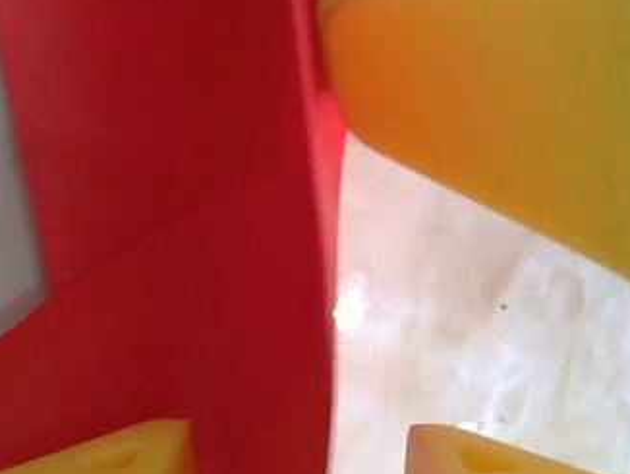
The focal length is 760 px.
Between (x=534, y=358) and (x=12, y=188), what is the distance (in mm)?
120

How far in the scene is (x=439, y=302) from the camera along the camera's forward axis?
143 millimetres

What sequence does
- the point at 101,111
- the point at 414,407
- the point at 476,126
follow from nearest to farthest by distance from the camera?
1. the point at 476,126
2. the point at 101,111
3. the point at 414,407

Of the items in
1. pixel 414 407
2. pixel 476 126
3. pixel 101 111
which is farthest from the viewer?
pixel 414 407

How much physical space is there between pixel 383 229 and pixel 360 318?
0.61 inches

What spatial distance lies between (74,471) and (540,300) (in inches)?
4.55

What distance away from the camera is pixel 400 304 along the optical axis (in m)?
0.135

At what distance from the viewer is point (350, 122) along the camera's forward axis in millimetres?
83

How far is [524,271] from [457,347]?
25 mm

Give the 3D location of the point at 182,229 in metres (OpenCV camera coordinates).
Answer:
(-0.017, -0.001, 0.096)

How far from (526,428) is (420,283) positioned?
0.053 metres

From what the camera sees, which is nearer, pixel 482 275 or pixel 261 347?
pixel 261 347

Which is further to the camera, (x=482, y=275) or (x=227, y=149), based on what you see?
(x=482, y=275)

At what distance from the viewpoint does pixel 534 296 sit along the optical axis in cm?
16.5

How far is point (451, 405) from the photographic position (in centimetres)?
14.9

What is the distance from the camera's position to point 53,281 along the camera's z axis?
0.091m

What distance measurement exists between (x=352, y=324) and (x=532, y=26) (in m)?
0.076

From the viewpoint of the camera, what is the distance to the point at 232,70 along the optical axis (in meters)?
0.095

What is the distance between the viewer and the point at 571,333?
17.8 cm

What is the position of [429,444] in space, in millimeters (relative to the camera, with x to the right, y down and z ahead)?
(12, 22, 85)

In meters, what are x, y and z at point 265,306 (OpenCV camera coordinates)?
(-0.006, 0.009, 0.100)

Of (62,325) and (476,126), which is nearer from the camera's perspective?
(476,126)

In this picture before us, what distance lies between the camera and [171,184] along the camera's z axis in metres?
0.095
